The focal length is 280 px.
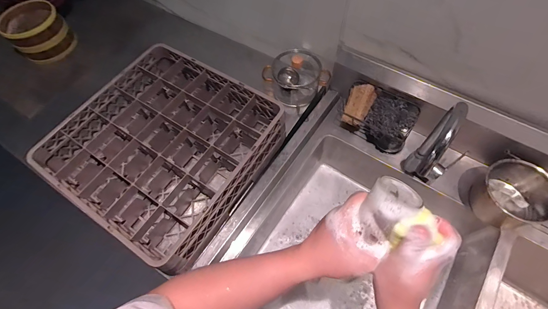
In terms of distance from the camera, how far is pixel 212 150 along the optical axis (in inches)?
29.48

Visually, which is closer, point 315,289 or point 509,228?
point 509,228

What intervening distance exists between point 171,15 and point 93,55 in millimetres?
363

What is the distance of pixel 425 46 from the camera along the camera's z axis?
0.700m

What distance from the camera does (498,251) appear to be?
0.684 metres

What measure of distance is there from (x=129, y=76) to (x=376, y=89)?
0.753m

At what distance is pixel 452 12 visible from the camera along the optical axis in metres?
0.615

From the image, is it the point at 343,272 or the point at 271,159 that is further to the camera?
the point at 271,159

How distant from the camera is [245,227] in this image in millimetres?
747

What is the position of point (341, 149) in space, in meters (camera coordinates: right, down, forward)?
(0.226, -0.017, 0.943)

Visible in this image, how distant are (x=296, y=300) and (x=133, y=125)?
742 mm

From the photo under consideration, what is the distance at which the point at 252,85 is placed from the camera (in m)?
1.219

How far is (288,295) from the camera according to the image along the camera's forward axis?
84.9cm

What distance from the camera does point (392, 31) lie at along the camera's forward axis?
0.719 metres

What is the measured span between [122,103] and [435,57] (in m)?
0.917

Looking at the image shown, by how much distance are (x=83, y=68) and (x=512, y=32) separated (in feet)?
4.525

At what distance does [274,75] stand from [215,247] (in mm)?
554

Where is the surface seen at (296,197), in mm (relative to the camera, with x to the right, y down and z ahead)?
(80, 150, 992)

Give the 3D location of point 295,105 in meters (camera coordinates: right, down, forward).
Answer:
(0.071, -0.161, 0.928)

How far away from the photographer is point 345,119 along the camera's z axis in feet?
2.700

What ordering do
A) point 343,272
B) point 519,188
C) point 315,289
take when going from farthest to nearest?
point 315,289
point 519,188
point 343,272

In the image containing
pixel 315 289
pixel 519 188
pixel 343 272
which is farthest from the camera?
pixel 315 289

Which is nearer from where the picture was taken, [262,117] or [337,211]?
[337,211]
